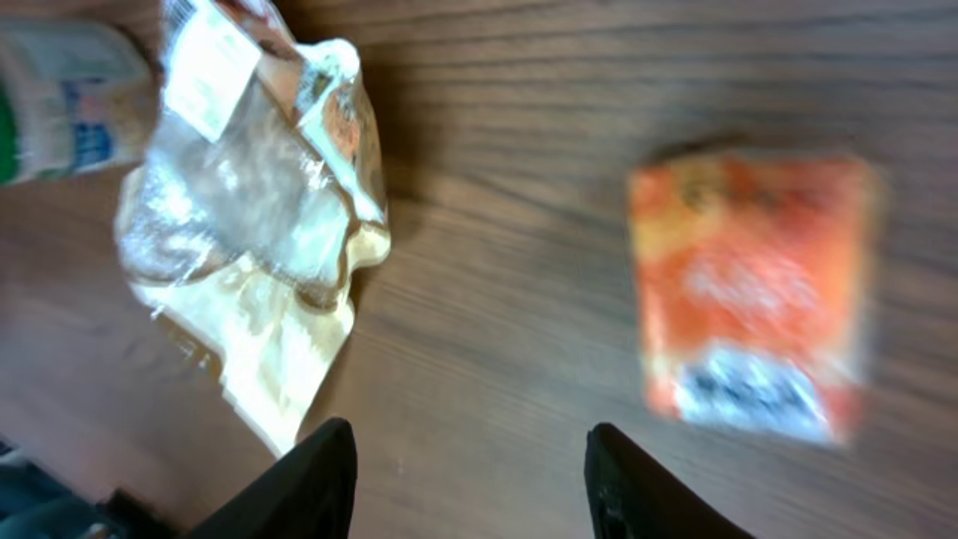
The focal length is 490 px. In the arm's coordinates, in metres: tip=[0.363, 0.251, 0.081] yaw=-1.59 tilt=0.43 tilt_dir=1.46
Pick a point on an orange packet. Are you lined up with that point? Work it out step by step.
Orange packet: at (753, 222)
Spot straight below the gripper: (583, 278)
Offset right in the picture ≈ 0.045 m
Offset up in the picture ≈ 0.034 m
Picture right, in the arm's axes = (cos(yaw), sin(yaw)) = (cos(-1.59), sin(-1.59)) = (-0.019, -1.000)
Picture up, in the arm's axes = (-sin(yaw), cos(yaw)) = (1.000, -0.019)
Move = offset right × picture right + offset up × picture up = 0.045 × (-0.019, -1.000) + 0.034 × (1.000, -0.019) = (0.033, -0.046) m
New position = tip + move = (0.363, 0.251) + (0.033, -0.046) = (0.396, 0.205) m
Distance to move = √(0.033² + (-0.046)²) = 0.057 m
Lined up (within 0.02 m)? 0.057 ≥ 0.02, so no
